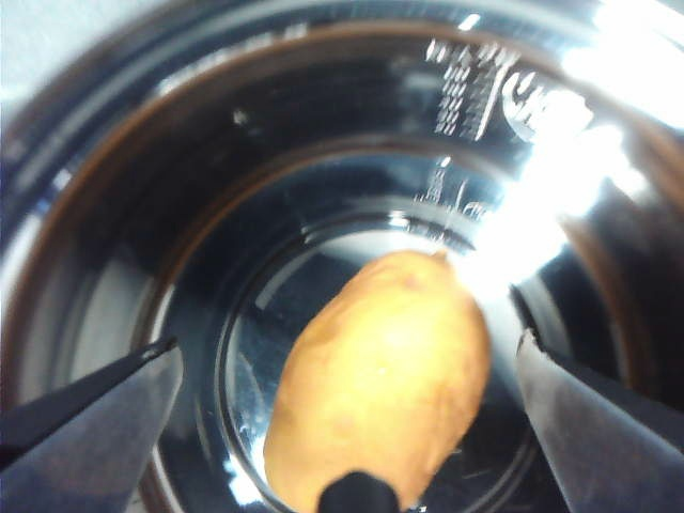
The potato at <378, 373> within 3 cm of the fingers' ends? yes
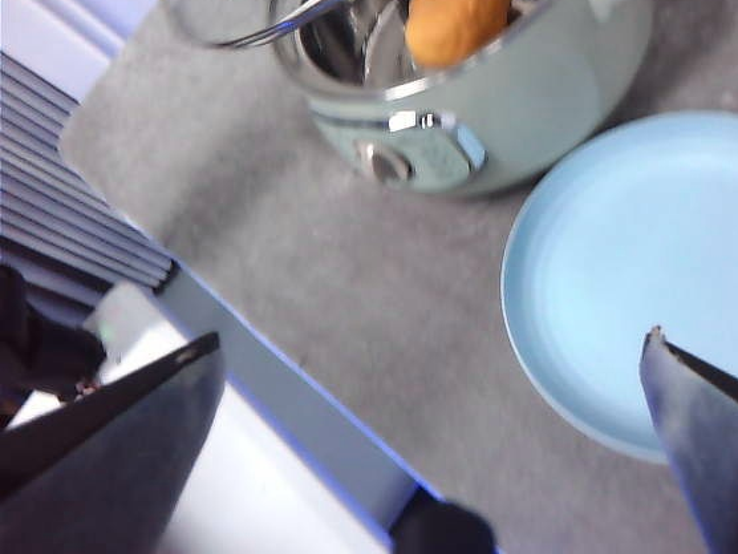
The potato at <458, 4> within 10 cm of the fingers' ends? no
